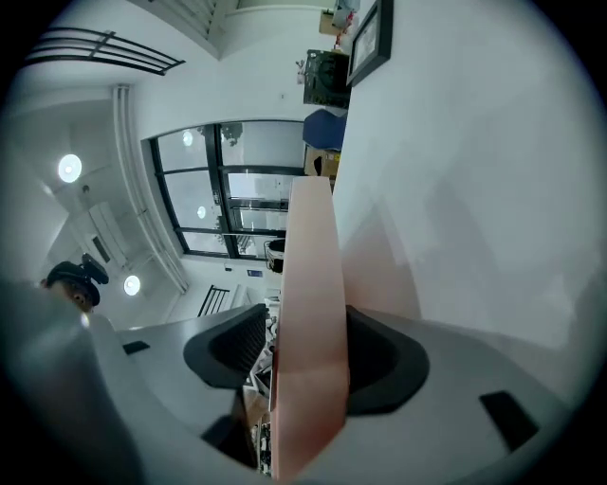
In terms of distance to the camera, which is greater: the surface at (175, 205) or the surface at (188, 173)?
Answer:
The surface at (175, 205)
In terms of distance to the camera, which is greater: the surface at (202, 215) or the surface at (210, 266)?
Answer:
The surface at (210, 266)
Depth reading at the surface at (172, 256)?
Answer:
3.6 m
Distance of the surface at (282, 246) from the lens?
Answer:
3.3 m
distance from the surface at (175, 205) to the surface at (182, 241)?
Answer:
1.3 m
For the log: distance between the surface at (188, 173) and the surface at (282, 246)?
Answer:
2.9 m
